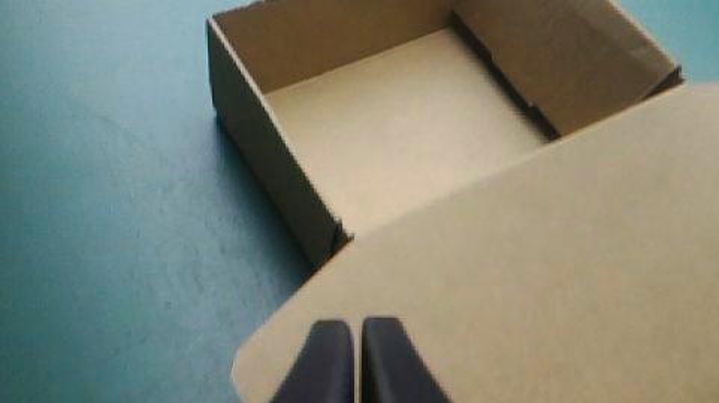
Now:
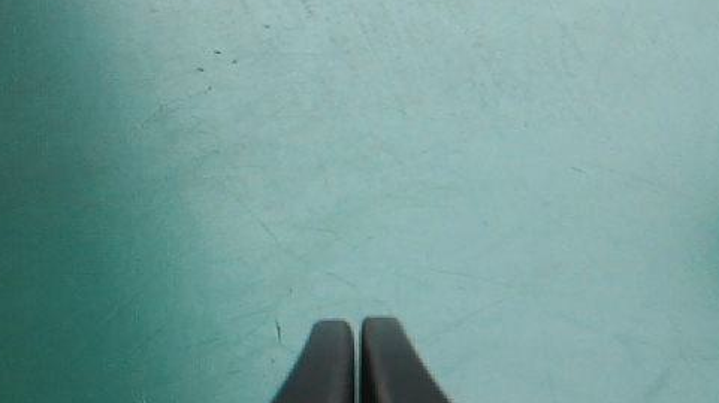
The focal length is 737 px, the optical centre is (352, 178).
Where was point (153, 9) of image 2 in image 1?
[76, 298]
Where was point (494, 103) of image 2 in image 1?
hidden
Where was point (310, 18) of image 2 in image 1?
[200, 296]
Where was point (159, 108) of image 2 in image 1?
[85, 394]
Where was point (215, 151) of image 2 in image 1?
out of view
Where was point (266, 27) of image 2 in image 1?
[167, 308]
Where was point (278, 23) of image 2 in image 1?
[176, 302]
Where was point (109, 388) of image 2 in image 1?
out of view
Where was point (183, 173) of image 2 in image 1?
out of view
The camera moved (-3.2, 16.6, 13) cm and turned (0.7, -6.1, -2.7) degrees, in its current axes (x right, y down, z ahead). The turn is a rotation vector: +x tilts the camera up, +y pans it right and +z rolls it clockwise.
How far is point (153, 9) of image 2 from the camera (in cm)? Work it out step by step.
In image 1: (76, 298)
Lens distortion: small
Without the rotation = (76, 298) rotated by (-0.7, 6.1, 2.7) degrees = (157, 292)
Disparity in y = 292 - 9 = 283 px
Pixels from centre = 292 - 178 = 114 px
Depth = (focal length × move down - pixels from centre × move ahead) / disparity = (737 × 16.6 - 114 × 13) / 283 = (12234.2 - 1482) / 283 = 10752.2 / 283 = 38.0 cm
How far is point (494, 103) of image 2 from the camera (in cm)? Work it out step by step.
In image 1: hidden, so can't triangulate
Estimated depth ≈ 35.2 cm
